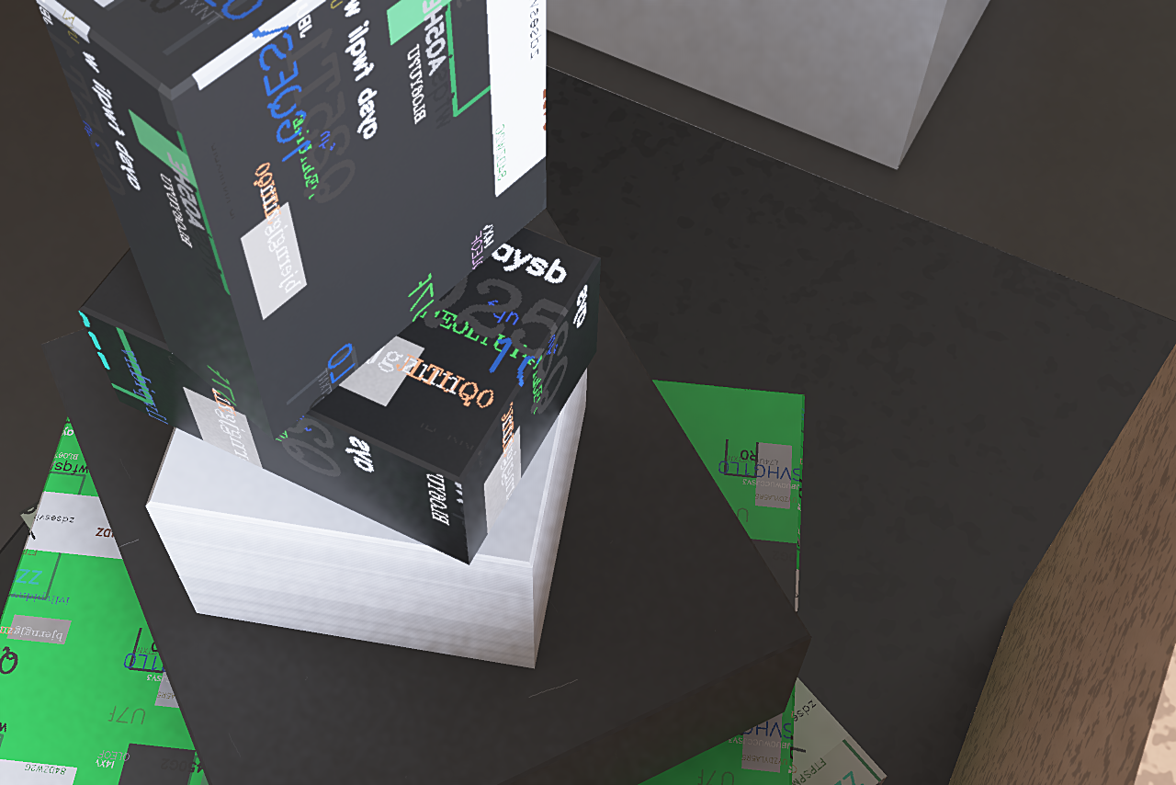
depth of pixel (1006, 728) (mm) = 348
pixel (842, 87) z distance from camera (mm) = 1666
range to pixel (808, 695) (mm) = 422
